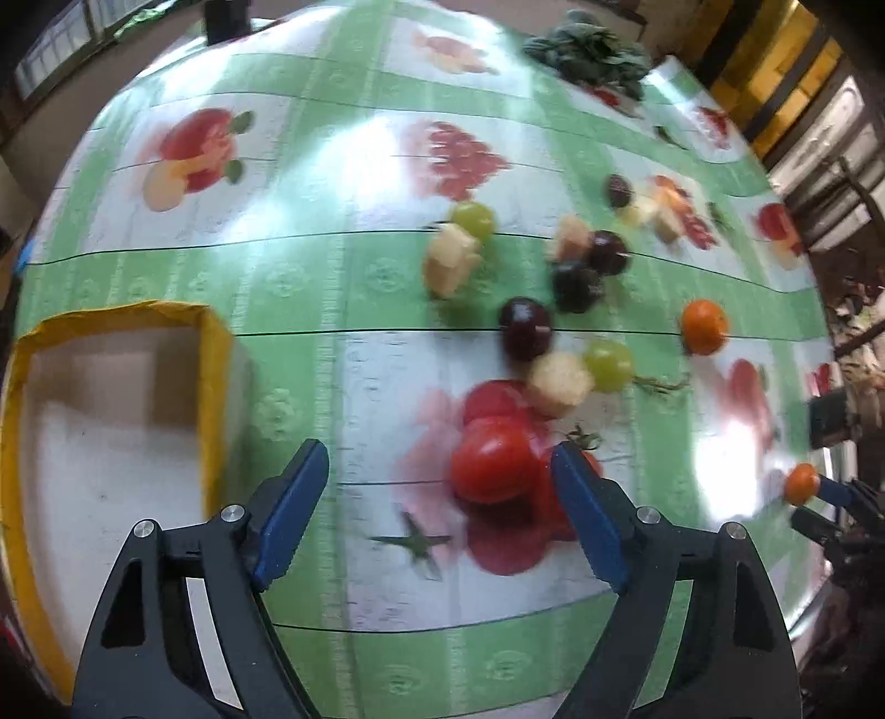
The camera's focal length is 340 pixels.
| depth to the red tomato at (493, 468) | 11.8cm |
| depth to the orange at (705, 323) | 15.7cm |
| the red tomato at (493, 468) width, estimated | 3.3cm |
